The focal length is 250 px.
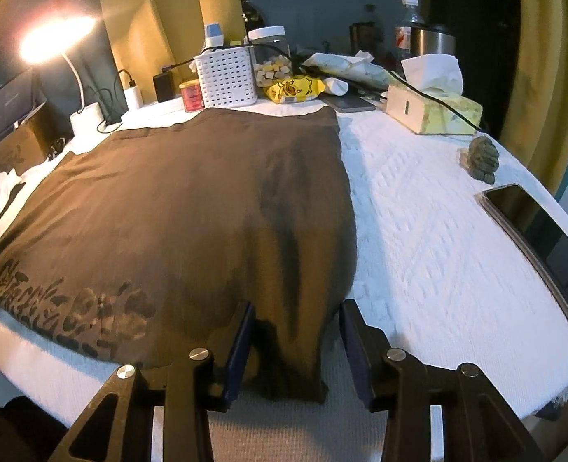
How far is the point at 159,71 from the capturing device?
44.0cm

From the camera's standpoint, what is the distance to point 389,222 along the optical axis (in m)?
0.17

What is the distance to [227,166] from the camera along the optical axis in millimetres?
229

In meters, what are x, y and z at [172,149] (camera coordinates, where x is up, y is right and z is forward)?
(0.102, -0.140, 0.285)

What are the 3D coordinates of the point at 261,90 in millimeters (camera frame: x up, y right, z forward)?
(267, -46, 431)

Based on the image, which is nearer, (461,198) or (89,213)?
(461,198)

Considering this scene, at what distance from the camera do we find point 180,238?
17.0cm

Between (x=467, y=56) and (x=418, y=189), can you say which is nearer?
(x=418, y=189)

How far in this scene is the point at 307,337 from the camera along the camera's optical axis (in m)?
0.11

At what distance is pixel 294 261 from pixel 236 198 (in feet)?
0.25

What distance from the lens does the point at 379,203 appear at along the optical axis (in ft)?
0.62

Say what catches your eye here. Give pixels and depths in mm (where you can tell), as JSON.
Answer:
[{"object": "small figurine", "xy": [481, 160], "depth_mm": 186}, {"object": "phone", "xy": [547, 251]}]

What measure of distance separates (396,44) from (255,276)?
20.58 inches

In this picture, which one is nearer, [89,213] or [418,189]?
[418,189]

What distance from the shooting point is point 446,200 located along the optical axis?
0.18 m

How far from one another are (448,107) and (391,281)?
24.2 centimetres

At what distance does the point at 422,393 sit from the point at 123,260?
0.19 m

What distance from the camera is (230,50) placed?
1.122ft
